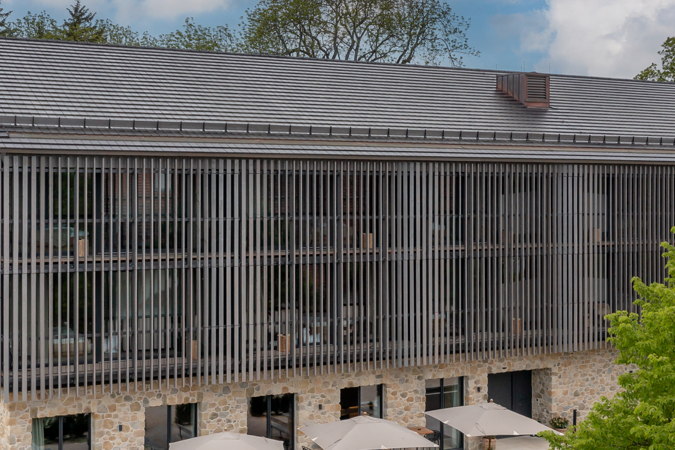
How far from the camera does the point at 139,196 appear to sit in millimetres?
17580

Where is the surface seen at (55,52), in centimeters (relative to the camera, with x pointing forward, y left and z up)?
(2113, 686, 420)

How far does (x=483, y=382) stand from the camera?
71.9 feet

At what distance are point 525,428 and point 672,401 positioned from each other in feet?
31.1

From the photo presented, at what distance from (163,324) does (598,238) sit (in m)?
11.7

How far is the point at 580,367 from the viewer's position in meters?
23.1

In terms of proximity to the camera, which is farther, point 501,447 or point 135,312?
point 501,447

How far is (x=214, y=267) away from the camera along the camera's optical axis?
60.2 ft

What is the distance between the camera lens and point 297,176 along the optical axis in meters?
19.2

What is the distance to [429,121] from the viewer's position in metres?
22.7

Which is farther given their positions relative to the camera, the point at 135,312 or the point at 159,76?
the point at 159,76

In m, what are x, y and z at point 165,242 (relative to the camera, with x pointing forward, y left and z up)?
(17.82, 3.56, -0.35)

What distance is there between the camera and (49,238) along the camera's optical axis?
54.8 ft

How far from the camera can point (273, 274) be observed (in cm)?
1898

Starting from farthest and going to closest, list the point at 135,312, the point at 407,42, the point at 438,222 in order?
the point at 407,42, the point at 438,222, the point at 135,312

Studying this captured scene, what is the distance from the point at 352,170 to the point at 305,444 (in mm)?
6400

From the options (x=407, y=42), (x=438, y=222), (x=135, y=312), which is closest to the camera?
(x=135, y=312)

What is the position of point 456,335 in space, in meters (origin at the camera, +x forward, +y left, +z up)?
(21.01, -2.90, -2.70)

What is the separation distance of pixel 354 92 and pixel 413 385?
803cm

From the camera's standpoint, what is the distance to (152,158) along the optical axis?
58.0ft

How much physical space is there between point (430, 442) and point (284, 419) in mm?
3411

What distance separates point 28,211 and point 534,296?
12355mm
